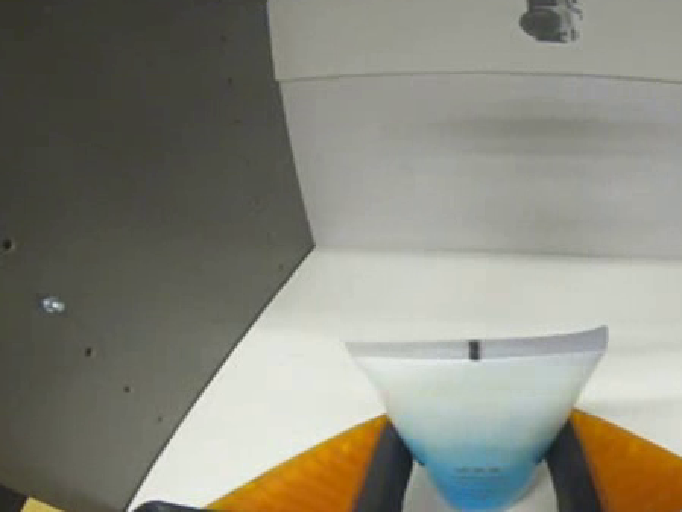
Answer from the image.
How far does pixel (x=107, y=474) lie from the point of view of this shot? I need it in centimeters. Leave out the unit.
19.6

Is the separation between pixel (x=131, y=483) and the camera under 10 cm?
nope

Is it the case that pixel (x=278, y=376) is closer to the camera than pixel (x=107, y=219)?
nope

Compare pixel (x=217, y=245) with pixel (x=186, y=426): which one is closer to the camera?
pixel (x=186, y=426)

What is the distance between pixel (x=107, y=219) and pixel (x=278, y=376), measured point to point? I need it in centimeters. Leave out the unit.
13.1

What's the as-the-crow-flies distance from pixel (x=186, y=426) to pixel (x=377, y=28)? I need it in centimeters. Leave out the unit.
27.9

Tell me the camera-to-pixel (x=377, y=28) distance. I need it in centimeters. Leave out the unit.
27.0

